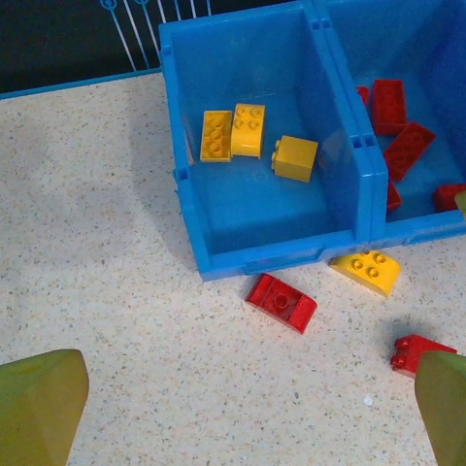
To line the gripper up with the yellow lego located at <372, 269>, it needs to move 11.6 cm to the right.
To line the gripper up with the red lego located at <279, 300>, it needs to move 2.8 cm to the right.
